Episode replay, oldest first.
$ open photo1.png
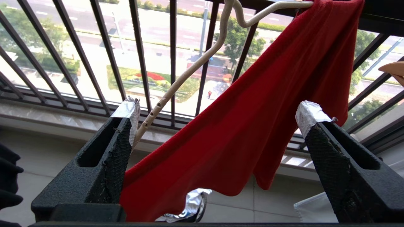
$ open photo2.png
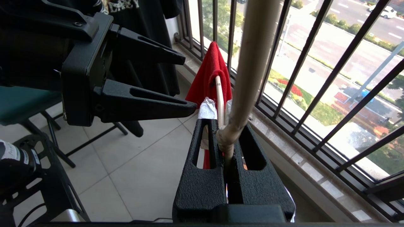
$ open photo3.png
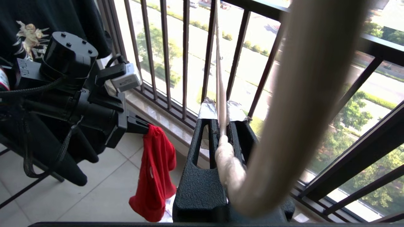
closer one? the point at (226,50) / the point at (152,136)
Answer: the point at (152,136)
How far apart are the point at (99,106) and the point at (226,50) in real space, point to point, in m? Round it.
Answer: about 0.62 meters
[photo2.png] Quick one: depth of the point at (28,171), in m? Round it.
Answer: about 0.43 meters
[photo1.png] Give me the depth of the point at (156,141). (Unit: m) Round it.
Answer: about 1.17 meters
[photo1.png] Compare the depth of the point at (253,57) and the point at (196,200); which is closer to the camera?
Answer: the point at (253,57)
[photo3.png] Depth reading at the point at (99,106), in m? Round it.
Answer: about 0.32 meters
